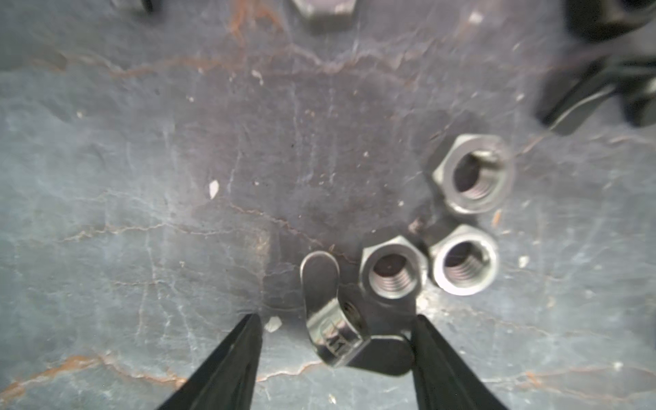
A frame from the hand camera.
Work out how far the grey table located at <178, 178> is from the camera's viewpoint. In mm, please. 87 mm
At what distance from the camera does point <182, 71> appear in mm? 79 mm
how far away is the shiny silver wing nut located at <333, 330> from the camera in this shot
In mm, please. 86 mm
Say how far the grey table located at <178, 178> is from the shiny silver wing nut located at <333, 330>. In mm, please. 80 mm
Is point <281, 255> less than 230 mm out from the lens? yes
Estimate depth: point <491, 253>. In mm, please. 79 mm
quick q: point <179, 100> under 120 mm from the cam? yes
